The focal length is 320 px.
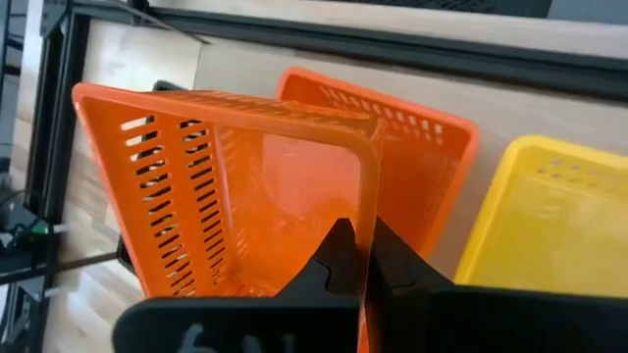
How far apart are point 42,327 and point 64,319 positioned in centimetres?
4.2

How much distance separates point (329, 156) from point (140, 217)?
90mm

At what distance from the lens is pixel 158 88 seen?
391 millimetres

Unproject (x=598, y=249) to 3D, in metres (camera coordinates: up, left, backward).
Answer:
(-0.045, -0.174, -0.195)

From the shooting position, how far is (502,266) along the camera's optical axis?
0.221 m

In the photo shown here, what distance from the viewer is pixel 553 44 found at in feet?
0.663

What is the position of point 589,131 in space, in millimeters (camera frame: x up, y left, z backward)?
(29, -171, -198)

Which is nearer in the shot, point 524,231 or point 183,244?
point 183,244

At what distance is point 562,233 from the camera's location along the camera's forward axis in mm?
205

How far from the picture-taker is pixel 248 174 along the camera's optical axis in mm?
168

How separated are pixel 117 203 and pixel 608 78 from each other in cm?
27.5

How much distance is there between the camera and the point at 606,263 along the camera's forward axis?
7.60 inches

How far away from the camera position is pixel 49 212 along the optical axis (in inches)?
19.44

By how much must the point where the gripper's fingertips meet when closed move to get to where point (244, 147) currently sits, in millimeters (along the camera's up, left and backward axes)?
(34, 49, -54)

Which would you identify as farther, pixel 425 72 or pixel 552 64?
pixel 425 72

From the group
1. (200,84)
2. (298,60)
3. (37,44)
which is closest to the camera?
(298,60)

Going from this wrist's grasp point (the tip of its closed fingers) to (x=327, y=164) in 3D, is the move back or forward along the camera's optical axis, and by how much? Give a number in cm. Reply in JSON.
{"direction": "forward", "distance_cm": 4.0}

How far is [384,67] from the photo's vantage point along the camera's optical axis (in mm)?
258

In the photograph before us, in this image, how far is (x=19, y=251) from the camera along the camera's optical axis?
1.512 feet

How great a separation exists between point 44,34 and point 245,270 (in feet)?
1.716

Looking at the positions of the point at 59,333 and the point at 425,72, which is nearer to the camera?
the point at 425,72

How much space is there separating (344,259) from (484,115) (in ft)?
0.653

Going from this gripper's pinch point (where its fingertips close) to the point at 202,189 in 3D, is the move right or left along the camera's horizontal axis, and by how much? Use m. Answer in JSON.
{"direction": "left", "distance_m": 0.072}

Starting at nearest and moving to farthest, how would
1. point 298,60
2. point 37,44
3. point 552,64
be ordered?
point 552,64 → point 298,60 → point 37,44

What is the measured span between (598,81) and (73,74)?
602 mm

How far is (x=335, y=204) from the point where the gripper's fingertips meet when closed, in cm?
4.5

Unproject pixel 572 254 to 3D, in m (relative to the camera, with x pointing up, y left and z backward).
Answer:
(-0.050, -0.163, -0.202)
